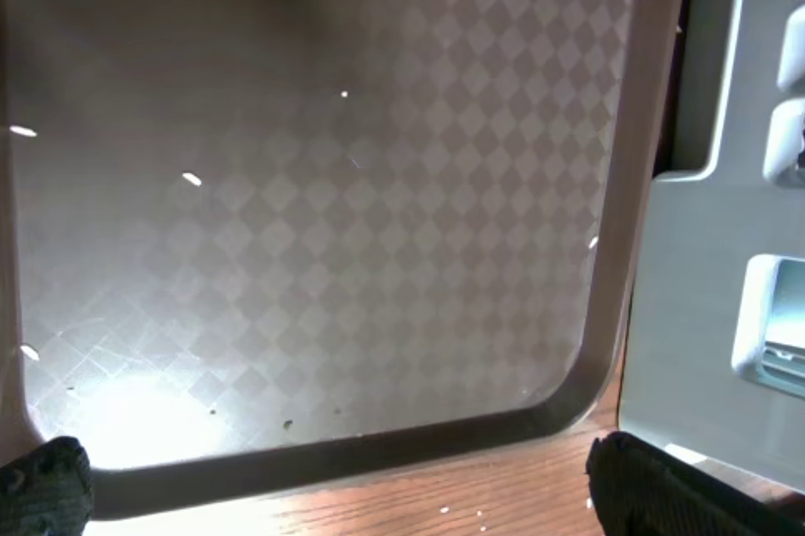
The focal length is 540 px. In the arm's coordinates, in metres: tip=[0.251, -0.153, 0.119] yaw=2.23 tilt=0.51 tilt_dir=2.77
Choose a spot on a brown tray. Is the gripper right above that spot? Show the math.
Brown tray: at (323, 318)
Going straight down, the gripper lands at: (193, 299)
Gap right in the image: about 0.054 m
Gap up in the image: about -0.014 m
Image right, in the arm's axes = (cos(yaw), sin(yaw)) = (cos(2.23), sin(2.23)) = (-0.612, 0.790)
Image up, in the arm's axes = (-sin(yaw), cos(yaw)) = (-0.790, -0.612)
Move = gap right * image right + gap up * image up = 0.054 * (-0.612, 0.790) + (-0.014) * (-0.790, -0.612) = (-0.022, 0.051) m
New position = tip + move = (0.251, -0.153) + (-0.022, 0.051) = (0.229, -0.102) m
Distance to move = sqrt((-0.022)^2 + 0.051^2) = 0.056 m
Lined up (within 0.02 m)? 0.056 >= 0.02, so no
